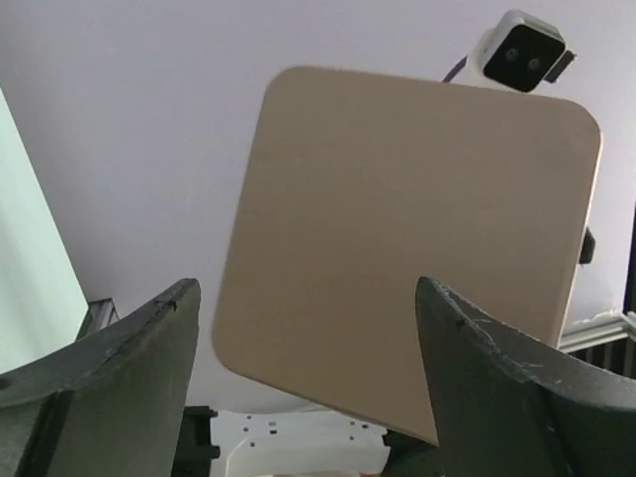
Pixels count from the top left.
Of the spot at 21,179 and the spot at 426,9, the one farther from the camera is the spot at 426,9.
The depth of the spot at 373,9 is 69.3 cm.
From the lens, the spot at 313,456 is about 55.1 cm away.
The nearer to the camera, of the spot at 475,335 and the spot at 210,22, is the spot at 475,335.
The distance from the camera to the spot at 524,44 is 33.0 cm.
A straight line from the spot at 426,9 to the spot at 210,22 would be 29.7 cm long.
